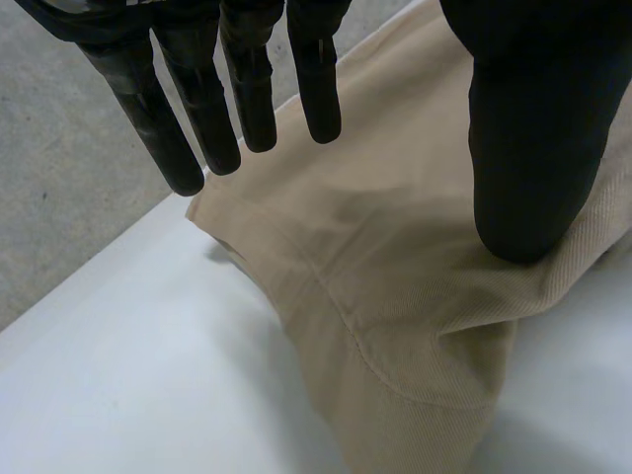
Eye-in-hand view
the spot at pixel (42, 77) camera depth: 481 mm
depth order the spot at pixel (110, 234) vs the spot at pixel (341, 34) - farther: the spot at pixel (341, 34)
the spot at pixel (84, 124) z distance from camera: 506 mm
distance between the spot at pixel (42, 77) and the spot at pixel (54, 282): 261 mm
Euclidean distance the spot at pixel (84, 124) to the spot at pixel (73, 56): 86 mm
the spot at pixel (114, 166) depth (from camera): 527 mm
